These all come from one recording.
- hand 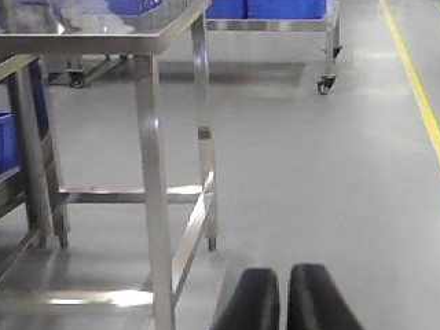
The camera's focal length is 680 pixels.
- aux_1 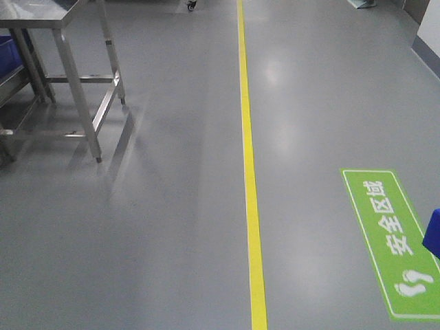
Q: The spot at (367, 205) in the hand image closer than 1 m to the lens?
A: No.
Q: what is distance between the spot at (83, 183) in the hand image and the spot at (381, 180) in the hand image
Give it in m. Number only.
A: 1.12
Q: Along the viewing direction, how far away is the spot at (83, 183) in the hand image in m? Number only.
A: 2.63
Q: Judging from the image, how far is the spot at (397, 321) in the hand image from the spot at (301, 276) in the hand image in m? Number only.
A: 1.69
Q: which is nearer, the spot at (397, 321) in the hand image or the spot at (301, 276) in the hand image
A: spot at (301, 276) in the hand image
